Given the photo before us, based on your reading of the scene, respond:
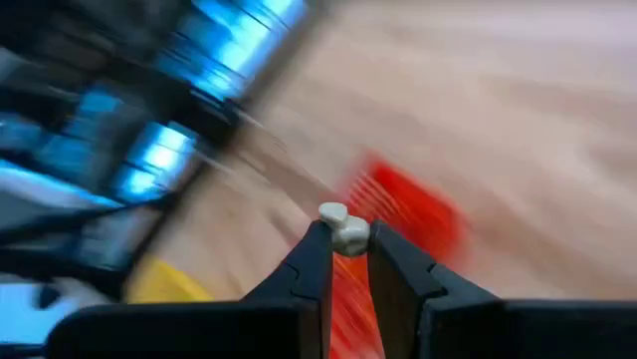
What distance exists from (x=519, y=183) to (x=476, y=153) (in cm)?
5.0

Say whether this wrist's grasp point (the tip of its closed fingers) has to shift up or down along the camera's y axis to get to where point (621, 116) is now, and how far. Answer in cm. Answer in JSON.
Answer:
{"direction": "up", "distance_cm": 6.6}

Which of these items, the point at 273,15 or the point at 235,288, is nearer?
the point at 235,288

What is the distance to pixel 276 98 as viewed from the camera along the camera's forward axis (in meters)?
0.592

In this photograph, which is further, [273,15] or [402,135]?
[273,15]

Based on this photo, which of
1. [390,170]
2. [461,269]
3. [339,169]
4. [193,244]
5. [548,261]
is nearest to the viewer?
[548,261]

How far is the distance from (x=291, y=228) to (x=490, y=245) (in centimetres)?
23.5

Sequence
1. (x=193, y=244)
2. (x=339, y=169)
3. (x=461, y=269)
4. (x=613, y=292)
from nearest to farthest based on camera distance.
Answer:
1. (x=613, y=292)
2. (x=461, y=269)
3. (x=339, y=169)
4. (x=193, y=244)

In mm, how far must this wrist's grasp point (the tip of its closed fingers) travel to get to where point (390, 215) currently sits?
211

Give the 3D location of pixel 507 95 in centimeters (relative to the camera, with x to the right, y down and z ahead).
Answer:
(17.7, -8.1, 31.0)

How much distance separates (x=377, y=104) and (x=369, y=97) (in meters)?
0.022

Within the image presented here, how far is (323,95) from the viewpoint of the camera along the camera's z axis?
1.643ft

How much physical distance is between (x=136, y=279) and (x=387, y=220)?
530 millimetres

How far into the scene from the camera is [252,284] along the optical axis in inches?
16.19

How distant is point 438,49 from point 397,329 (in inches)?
15.54

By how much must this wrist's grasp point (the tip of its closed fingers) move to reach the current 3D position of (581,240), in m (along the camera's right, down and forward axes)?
(0.171, 0.025, 0.115)

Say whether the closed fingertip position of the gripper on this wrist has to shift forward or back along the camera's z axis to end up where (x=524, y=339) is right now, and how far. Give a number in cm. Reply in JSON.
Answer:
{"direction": "back", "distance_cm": 7.4}

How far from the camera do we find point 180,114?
567 mm

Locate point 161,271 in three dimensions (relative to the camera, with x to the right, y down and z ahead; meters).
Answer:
(-0.245, 0.139, 0.482)

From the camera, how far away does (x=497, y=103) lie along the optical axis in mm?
313

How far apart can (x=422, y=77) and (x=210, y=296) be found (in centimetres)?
40.7

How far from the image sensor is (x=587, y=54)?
0.279 m

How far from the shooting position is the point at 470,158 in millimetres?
305

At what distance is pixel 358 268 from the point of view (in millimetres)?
318

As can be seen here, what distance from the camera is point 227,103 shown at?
0.612m

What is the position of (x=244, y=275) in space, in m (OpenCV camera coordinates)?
(-0.107, 0.129, 0.429)

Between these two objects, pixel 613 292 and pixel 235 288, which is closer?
pixel 613 292
